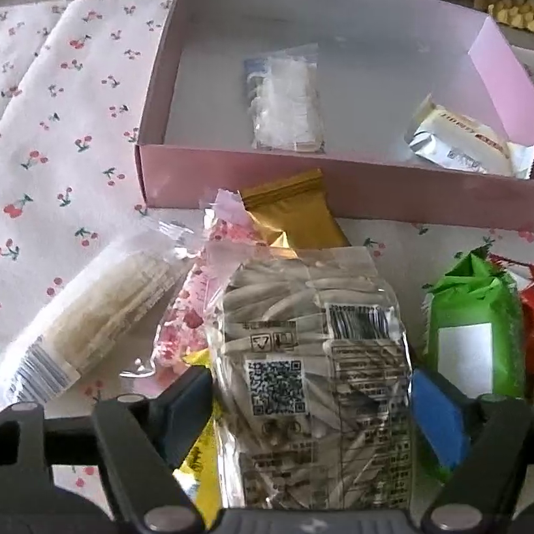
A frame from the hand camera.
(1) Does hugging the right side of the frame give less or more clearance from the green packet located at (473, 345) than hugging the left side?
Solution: less
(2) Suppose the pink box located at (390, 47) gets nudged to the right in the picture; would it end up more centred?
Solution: no
